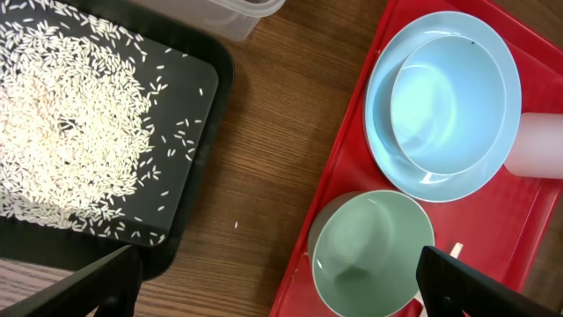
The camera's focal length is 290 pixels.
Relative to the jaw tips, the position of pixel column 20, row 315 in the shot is lower.
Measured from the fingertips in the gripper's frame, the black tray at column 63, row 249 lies 162 millimeters left, 81 millimeters down and 88 millimeters forward.
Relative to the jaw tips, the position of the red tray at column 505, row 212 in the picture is higher.
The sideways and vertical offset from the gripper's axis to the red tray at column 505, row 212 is 269 millimeters right and 135 millimeters down.
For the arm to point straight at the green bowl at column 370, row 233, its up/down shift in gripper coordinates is 125 millimeters down.
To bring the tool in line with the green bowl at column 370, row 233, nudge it right.
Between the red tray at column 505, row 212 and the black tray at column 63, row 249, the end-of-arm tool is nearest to the black tray.
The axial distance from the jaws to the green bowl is 159 millimeters.
